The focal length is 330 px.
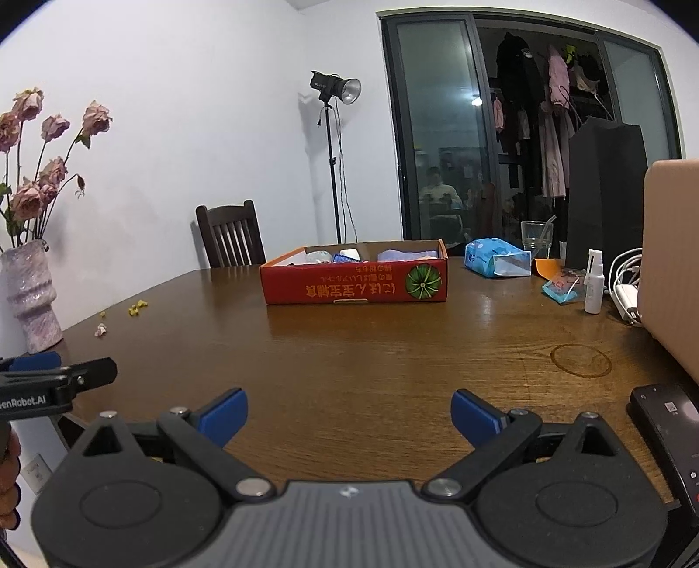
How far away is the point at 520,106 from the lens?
7.674ft

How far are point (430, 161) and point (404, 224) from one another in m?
0.490

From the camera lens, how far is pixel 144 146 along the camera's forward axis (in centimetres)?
80.4

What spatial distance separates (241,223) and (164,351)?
1.042 metres

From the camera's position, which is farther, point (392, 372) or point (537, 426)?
point (392, 372)

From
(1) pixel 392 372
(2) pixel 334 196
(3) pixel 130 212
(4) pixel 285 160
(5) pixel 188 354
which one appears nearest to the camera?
(1) pixel 392 372

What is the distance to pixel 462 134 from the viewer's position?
1853mm

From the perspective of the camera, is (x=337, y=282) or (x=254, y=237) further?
(x=254, y=237)

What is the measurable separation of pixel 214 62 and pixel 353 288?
1.337 metres

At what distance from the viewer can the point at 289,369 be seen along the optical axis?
35.4 centimetres

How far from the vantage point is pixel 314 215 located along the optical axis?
2.181 m

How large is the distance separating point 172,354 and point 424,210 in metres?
2.024

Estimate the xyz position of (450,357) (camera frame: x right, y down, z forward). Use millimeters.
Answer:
(110, 45, 344)

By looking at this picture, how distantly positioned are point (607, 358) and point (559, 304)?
181 millimetres

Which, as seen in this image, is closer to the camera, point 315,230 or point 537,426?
point 537,426

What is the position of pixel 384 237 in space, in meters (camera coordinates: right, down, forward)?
(0.225, -0.522, 2.115)

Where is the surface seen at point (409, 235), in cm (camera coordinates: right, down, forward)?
(40.1, -54.7, 213.5)

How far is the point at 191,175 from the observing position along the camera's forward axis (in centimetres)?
104.6

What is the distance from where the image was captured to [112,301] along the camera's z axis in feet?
2.519

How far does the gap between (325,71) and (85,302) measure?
6.656 ft

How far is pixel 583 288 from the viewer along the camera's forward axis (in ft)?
1.458

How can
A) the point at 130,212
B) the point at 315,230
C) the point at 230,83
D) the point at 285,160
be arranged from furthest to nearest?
1. the point at 315,230
2. the point at 285,160
3. the point at 230,83
4. the point at 130,212

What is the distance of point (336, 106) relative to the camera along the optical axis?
5.831ft
